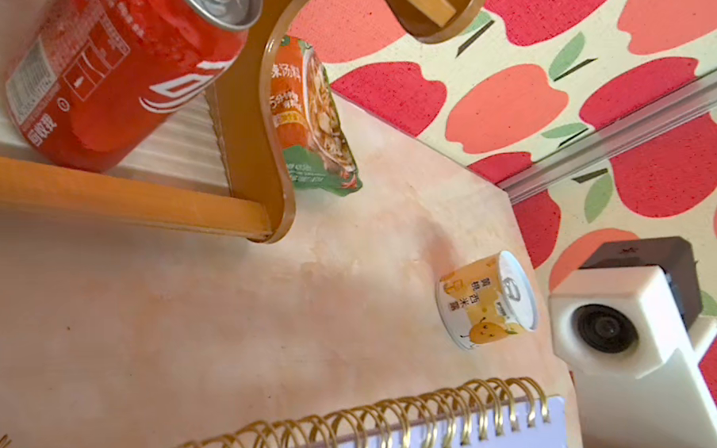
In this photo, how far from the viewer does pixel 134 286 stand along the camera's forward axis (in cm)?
25.0

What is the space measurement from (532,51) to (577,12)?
5.1cm

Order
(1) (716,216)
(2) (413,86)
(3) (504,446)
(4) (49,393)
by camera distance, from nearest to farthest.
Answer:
1. (3) (504,446)
2. (4) (49,393)
3. (2) (413,86)
4. (1) (716,216)

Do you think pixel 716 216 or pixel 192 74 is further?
pixel 716 216

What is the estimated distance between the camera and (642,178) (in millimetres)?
867

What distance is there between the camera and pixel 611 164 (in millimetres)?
891

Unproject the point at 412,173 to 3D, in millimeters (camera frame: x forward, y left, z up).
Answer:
(615, -50, 47)

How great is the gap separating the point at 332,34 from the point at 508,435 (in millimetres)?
437

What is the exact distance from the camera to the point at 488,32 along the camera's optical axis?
60.9 cm

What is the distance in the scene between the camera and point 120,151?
230mm

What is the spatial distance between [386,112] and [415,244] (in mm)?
181

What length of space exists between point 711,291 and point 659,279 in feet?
2.340

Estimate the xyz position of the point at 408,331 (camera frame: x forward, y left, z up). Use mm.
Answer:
(468, -37, -87)

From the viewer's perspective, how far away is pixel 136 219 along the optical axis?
0.239 metres

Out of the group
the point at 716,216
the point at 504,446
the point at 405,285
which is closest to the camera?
the point at 504,446

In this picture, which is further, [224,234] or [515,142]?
[515,142]

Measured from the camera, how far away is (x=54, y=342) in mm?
202

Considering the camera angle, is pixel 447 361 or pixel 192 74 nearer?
pixel 192 74

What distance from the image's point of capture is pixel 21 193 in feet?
0.629

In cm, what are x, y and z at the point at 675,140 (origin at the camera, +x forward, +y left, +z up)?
(85.6, -40.8, 9.4)

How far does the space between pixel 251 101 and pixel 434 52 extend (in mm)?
312

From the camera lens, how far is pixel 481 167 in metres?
0.874

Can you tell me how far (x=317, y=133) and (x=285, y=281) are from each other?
0.121m
